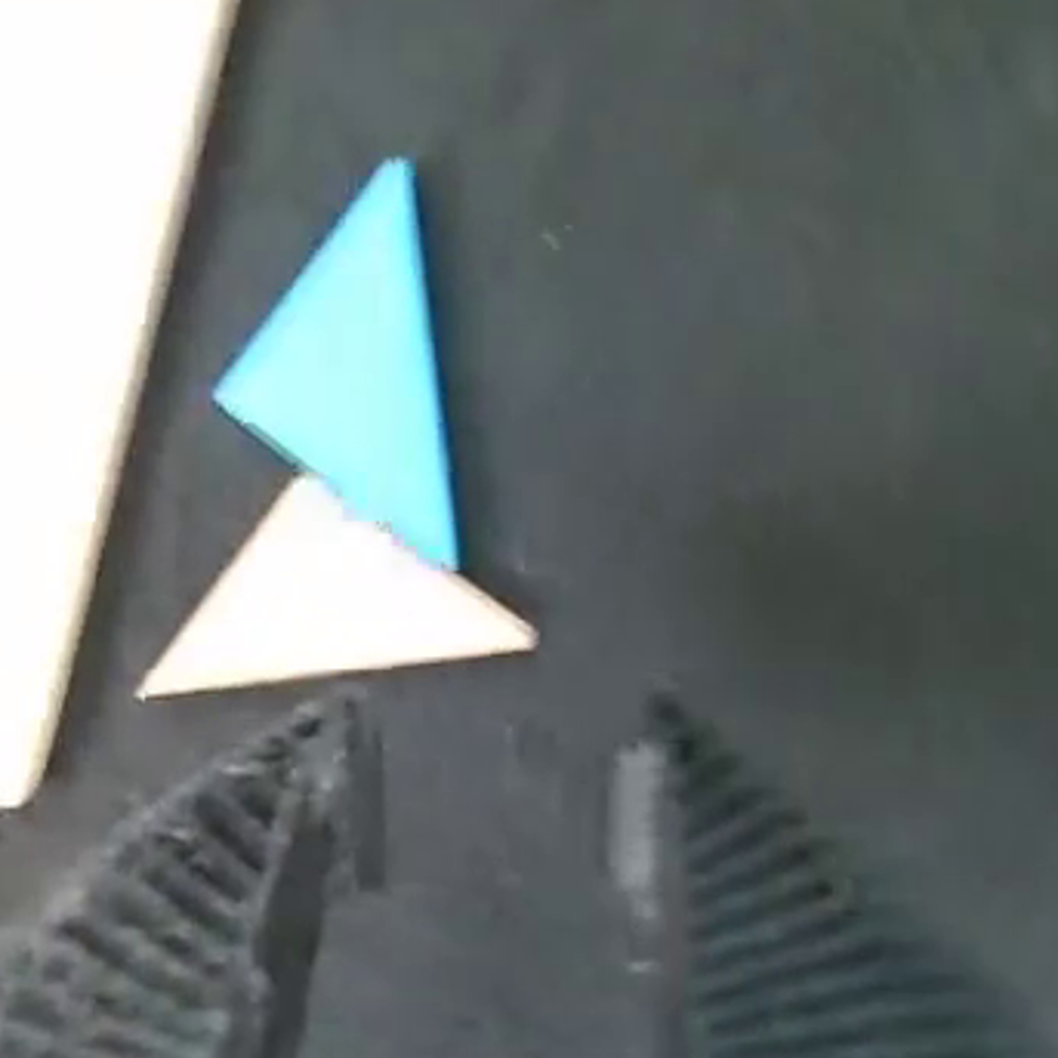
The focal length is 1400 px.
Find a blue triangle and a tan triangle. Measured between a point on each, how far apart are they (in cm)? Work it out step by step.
Blue triangle: at (350, 371), depth ≈ 16.4 cm
Tan triangle: at (337, 609), depth ≈ 17.0 cm
Offset in the image plane ≈ 2.8 cm
Depth offset = 17.0 − 16.4 = 0.6 cm
Straight-line distance = √(offset in the image plane² + depth offset²) = √(2.8² + 0.6²) = 2.9 cm
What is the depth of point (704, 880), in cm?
10.4
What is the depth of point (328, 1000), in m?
0.19
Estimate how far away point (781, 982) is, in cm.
9.4
